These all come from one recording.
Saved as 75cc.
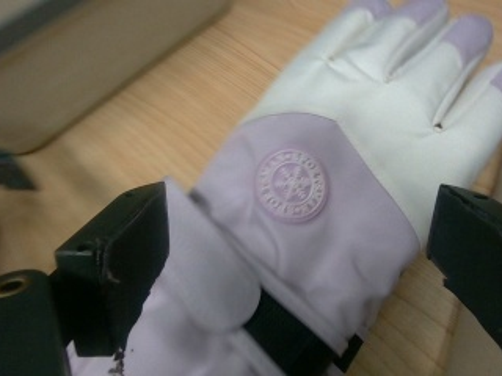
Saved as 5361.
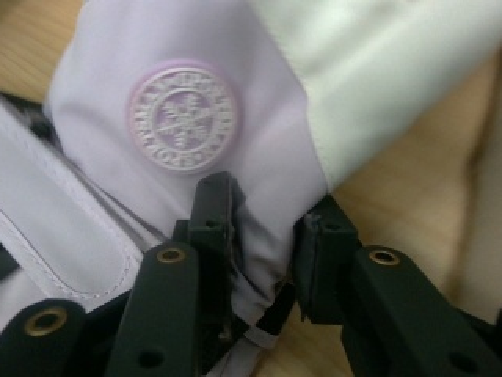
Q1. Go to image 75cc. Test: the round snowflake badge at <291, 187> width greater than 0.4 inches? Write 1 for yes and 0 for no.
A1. 1

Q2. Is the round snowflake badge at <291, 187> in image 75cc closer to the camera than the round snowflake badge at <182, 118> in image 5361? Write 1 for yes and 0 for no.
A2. 0

